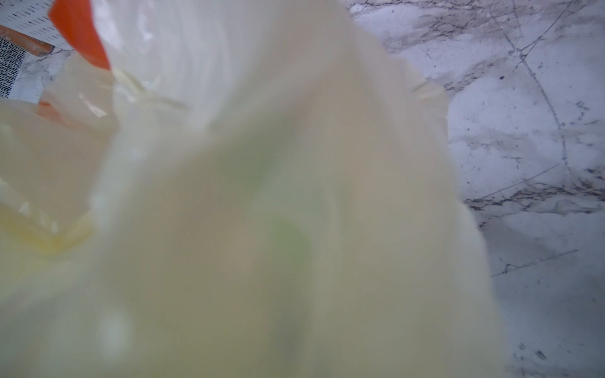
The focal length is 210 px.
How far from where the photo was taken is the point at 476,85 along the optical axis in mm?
177

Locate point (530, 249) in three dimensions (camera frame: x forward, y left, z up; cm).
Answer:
(14.6, -16.2, -4.3)

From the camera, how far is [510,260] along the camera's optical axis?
0.15 meters

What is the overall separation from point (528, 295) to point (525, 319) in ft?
0.05

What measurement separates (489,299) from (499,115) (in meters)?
0.13

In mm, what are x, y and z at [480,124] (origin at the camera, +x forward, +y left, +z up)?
(170, -150, 44)

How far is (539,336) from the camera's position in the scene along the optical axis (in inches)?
5.33

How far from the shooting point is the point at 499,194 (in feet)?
0.52

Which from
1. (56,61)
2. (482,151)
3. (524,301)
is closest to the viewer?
(524,301)

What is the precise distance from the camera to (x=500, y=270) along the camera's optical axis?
148mm

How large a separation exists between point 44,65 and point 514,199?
0.63 meters

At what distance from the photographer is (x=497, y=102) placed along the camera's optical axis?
17.0 cm

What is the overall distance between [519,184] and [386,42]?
0.16m

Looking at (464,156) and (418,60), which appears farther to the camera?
(418,60)

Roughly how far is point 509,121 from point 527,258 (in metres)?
0.10

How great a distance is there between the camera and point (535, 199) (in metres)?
0.15

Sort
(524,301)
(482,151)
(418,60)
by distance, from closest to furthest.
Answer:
(524,301), (482,151), (418,60)

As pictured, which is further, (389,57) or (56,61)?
(56,61)

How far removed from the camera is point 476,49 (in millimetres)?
183

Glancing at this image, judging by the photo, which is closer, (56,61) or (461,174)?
(461,174)

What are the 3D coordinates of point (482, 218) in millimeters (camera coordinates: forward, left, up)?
(157, -140, -24)
